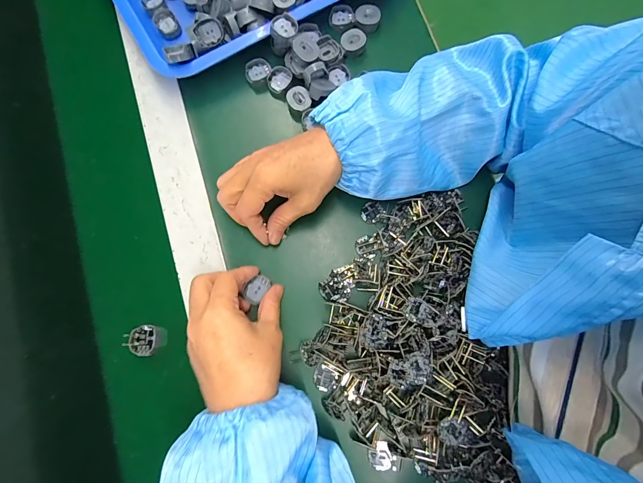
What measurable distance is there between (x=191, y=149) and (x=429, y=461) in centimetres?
38.8

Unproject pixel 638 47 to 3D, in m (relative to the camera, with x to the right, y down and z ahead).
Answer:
(0.206, -0.126, 0.222)

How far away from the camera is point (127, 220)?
385mm

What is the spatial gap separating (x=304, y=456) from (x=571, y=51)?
37.0cm

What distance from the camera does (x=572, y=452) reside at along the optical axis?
0.19m

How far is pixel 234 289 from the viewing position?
0.952 ft

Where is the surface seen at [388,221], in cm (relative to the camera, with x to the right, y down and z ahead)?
(6.9, -2.1, 35.5)

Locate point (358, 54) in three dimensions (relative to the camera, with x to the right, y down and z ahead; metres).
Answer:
(0.042, -0.211, 0.394)

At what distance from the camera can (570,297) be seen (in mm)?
202

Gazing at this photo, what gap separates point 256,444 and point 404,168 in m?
0.24

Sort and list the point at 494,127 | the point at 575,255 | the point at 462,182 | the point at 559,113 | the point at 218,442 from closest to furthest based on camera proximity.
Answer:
the point at 575,255, the point at 218,442, the point at 559,113, the point at 494,127, the point at 462,182

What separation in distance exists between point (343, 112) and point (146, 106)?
23.1 cm

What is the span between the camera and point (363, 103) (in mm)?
288

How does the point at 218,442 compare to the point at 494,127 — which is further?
the point at 494,127

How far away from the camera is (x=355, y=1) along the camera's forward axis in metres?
0.40

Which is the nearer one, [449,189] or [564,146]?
[564,146]

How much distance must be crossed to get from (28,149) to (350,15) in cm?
84.6

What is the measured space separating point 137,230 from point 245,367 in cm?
22.4

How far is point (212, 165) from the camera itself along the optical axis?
0.39 meters

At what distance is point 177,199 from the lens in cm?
36.7

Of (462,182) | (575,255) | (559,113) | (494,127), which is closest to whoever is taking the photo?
(575,255)

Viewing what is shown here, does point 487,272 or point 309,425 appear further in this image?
point 487,272

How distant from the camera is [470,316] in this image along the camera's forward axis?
0.897ft
